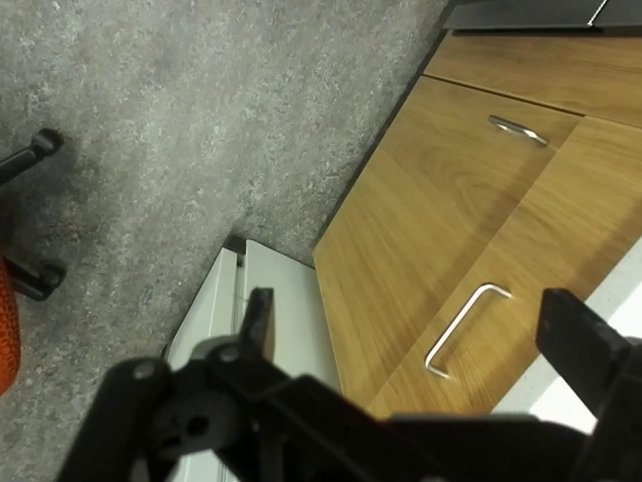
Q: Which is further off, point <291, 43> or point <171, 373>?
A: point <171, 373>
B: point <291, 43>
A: B
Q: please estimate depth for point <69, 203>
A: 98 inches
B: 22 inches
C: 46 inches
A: C
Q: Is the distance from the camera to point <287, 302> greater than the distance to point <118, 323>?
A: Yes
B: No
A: B
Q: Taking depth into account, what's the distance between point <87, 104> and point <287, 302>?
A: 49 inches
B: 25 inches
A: B
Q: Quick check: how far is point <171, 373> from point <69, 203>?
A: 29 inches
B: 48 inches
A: B
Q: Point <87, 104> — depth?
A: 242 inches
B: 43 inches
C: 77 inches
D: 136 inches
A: B
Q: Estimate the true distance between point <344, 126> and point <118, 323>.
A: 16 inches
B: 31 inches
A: B
